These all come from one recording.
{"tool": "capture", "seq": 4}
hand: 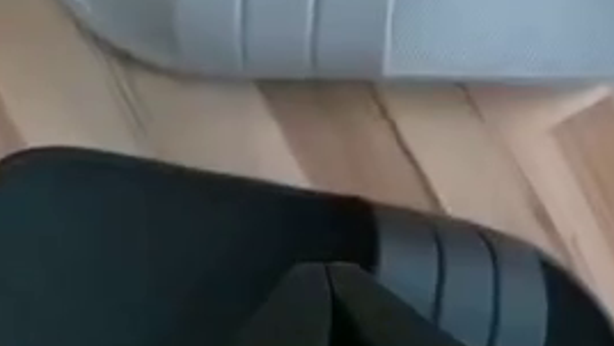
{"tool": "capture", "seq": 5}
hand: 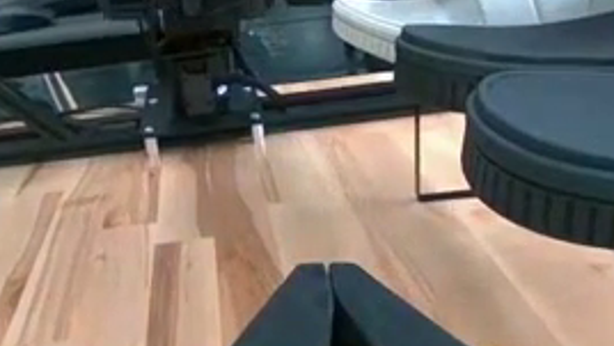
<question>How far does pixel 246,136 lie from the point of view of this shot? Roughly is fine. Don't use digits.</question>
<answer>seventy-seven centimetres</answer>
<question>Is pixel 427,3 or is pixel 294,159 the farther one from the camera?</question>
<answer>pixel 294,159</answer>
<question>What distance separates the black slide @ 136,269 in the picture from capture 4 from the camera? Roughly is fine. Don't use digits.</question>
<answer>twenty-six centimetres</answer>
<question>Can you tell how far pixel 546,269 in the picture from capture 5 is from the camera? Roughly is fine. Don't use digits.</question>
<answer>forty-eight centimetres</answer>
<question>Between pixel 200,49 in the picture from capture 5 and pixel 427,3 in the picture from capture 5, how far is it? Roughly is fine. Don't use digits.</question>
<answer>thirty-six centimetres</answer>
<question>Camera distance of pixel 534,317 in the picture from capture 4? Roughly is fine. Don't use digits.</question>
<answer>twenty-five centimetres</answer>
